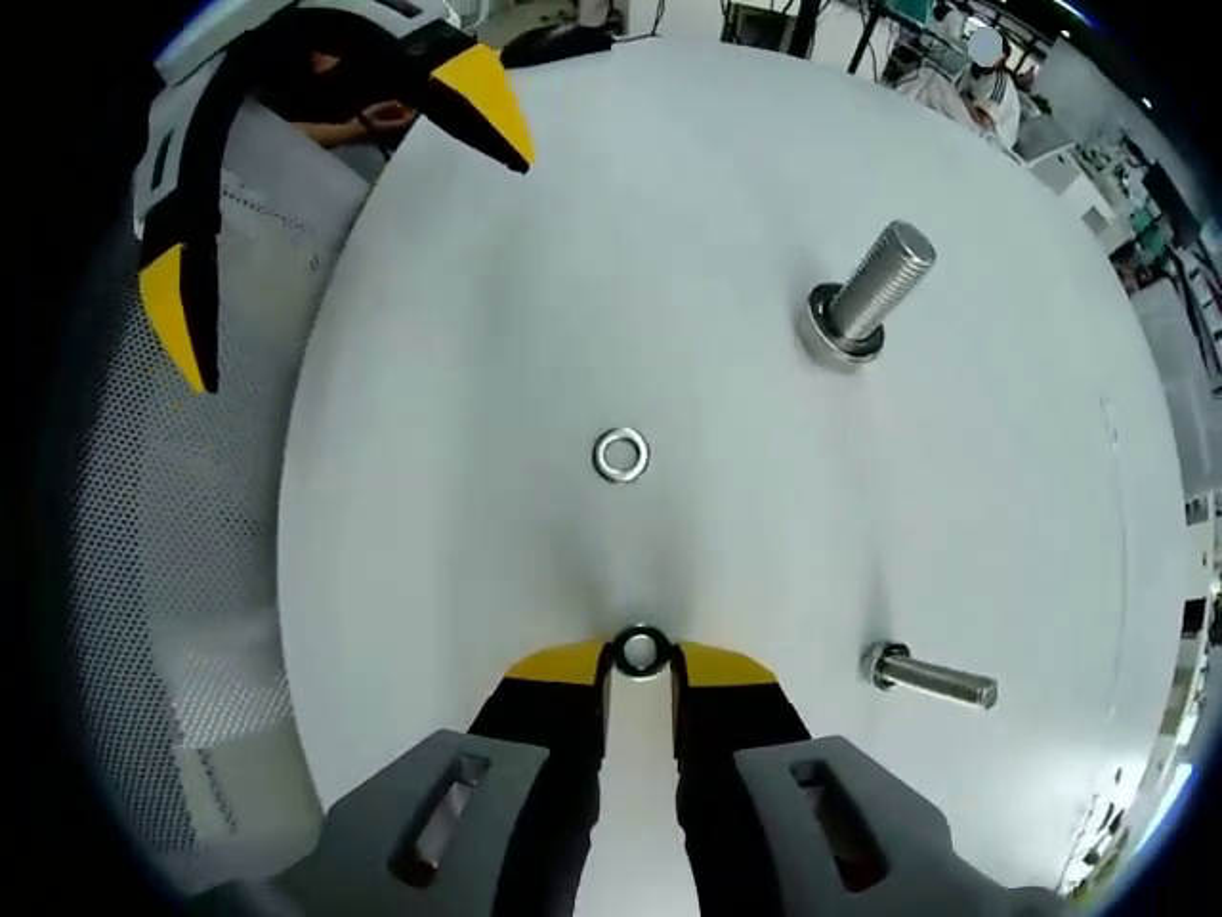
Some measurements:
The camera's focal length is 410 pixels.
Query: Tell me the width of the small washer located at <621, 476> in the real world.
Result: around 1.8 centimeters
